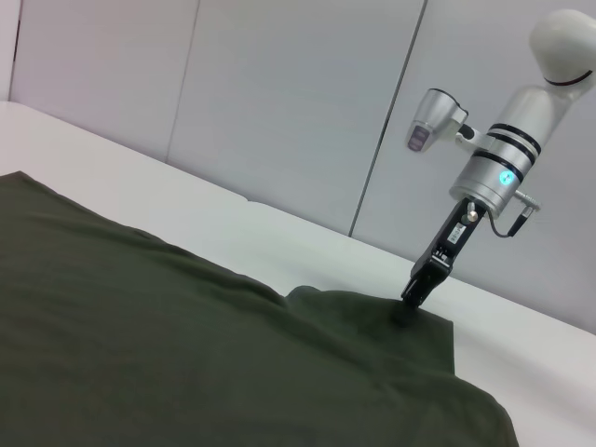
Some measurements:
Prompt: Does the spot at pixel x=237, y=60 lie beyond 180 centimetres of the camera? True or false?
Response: False

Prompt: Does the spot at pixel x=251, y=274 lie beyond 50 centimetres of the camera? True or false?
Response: True

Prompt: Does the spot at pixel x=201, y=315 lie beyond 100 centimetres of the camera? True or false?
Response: False

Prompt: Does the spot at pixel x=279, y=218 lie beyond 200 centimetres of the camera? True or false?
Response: False

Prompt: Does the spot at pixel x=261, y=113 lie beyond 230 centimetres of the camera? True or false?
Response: False

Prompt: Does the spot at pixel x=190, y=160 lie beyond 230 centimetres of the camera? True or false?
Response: False

